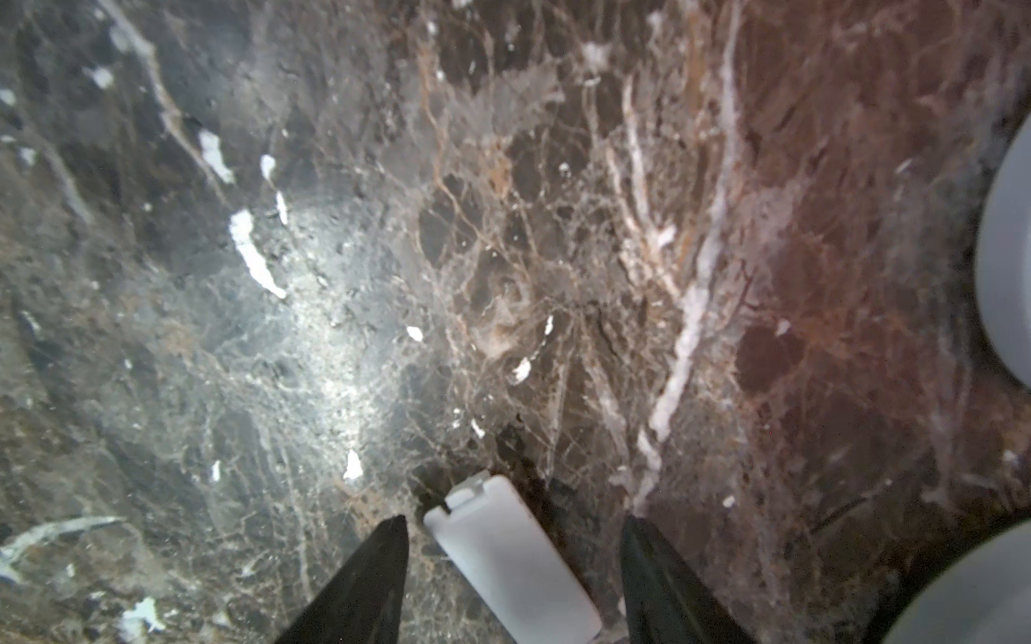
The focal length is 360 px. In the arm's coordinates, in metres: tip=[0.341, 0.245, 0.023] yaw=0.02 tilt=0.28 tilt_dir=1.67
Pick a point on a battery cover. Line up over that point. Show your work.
Battery cover: at (518, 569)
Going straight down, the gripper lands at: (507, 540)
Gap right in the image: about 0.003 m
Gap up in the image: about -0.009 m
Image right, in the arm's axes = (cos(yaw), sin(yaw)) = (cos(0.02), sin(0.02)) = (1.000, 0.020)
Image up, in the arm's axes = (-sin(yaw), cos(yaw)) = (-0.020, 1.000)
Move = gap right * image right + gap up * image up = 0.003 * (1.000, 0.020) + (-0.009) * (-0.020, 1.000) = (0.003, -0.009) m
Target = tip + move = (0.341, 0.245) + (0.003, -0.009) = (0.344, 0.236) m
Length of the move = sqrt(0.003^2 + (-0.009)^2) = 0.009 m
Already lined up (within 0.02 m)? 0.009 < 0.02, so yes
